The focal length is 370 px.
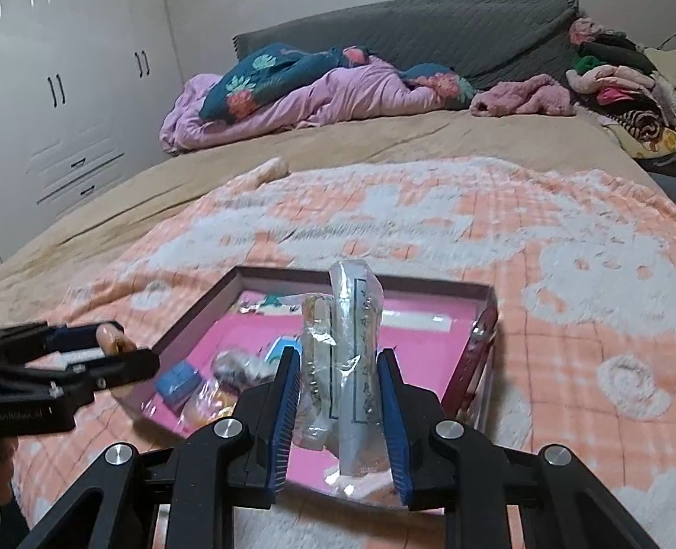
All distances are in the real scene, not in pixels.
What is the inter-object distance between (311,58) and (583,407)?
68.00 inches

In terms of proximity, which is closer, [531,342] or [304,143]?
[531,342]

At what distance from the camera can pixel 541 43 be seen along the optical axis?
1398mm

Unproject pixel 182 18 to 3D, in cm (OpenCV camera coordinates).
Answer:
(-126.3, -207.2, 221.1)

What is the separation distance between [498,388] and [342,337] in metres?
0.206

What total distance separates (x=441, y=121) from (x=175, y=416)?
124.1 centimetres

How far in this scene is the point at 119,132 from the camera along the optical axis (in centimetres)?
212.7

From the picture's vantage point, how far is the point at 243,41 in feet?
6.851

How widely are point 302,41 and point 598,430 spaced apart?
2.376 m

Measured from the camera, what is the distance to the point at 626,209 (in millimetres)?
463

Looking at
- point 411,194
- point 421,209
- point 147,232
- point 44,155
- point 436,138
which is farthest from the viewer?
point 44,155

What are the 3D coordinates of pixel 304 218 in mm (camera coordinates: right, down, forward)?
(-58, -97, 621)

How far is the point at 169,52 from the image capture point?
2.343m

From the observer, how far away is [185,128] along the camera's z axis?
1542 mm

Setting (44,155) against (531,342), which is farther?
(44,155)

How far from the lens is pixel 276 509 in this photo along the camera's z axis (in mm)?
219

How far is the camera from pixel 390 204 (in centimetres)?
62.0

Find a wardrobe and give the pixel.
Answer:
(16, 106)
